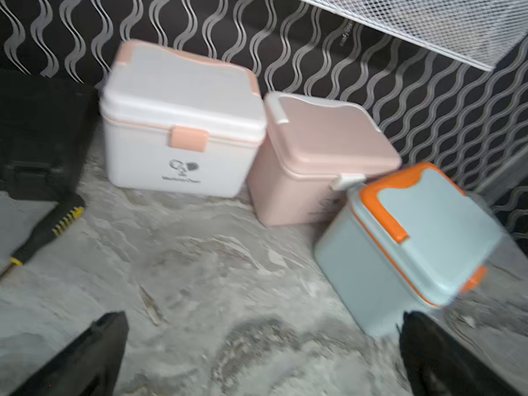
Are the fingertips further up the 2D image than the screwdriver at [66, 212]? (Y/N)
N
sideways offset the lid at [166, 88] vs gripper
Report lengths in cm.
Left by 12.8cm
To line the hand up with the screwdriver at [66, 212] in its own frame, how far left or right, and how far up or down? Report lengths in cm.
Left by 25.1cm, down by 12.4cm
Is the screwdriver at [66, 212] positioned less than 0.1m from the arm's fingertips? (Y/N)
N
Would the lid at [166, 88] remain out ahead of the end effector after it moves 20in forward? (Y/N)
N
